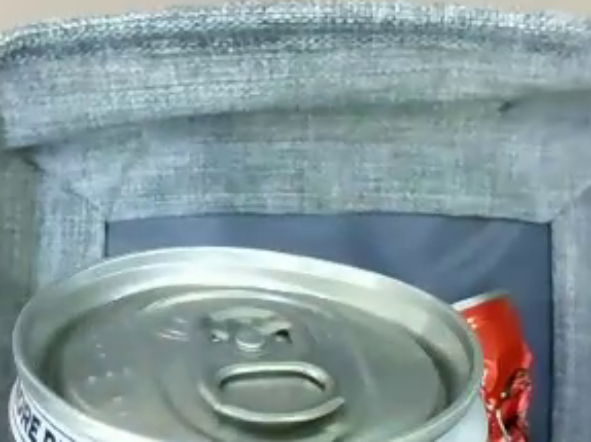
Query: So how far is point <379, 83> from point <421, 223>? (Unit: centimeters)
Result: 6.2 cm
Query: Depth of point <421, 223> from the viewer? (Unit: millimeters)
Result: 259 mm
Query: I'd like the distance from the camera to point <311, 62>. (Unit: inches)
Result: 8.2 in
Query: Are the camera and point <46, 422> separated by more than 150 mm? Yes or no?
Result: No
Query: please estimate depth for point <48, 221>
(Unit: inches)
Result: 10.0 in
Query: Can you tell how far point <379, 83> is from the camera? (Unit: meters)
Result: 0.217 m
